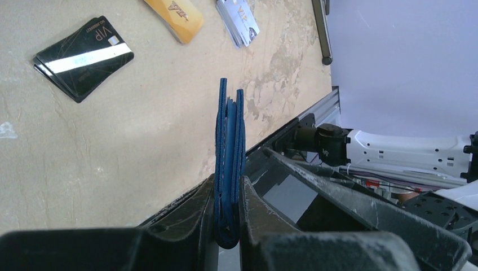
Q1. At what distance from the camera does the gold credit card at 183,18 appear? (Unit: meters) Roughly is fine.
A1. The depth is 0.36 m.

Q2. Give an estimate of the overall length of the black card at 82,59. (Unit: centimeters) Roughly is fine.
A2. Around 9 cm long.

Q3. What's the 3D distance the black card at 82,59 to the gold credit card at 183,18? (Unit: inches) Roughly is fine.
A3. 6 in

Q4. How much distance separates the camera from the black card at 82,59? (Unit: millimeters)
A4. 268 mm from the camera.

